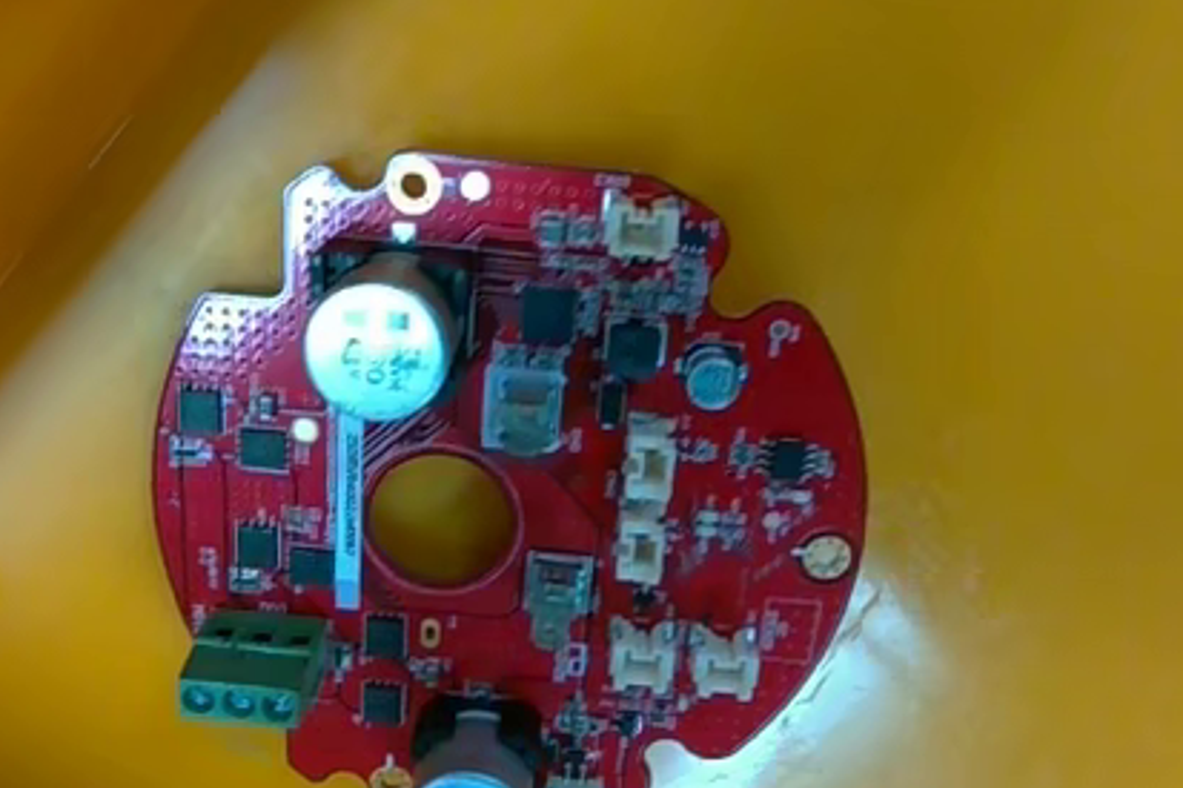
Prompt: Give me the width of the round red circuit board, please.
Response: 9.2 centimetres

